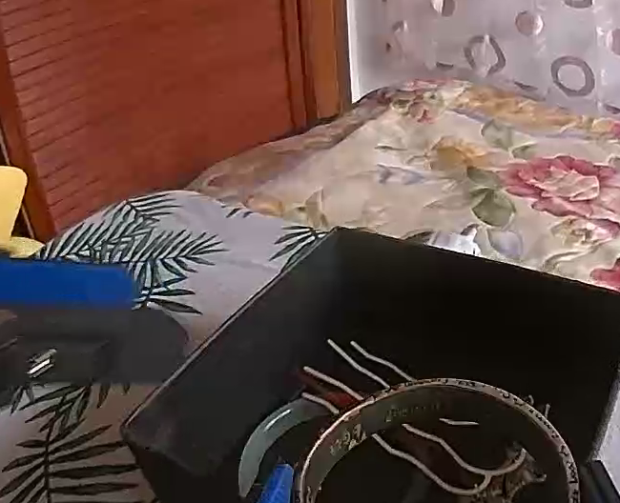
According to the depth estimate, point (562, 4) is 1.709 m from the camera.
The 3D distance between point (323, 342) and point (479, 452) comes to 0.079 m.
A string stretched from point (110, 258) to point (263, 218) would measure 0.106 m.
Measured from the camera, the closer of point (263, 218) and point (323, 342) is point (323, 342).
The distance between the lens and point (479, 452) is 0.191 m.
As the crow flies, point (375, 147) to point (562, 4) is 1.114 m.
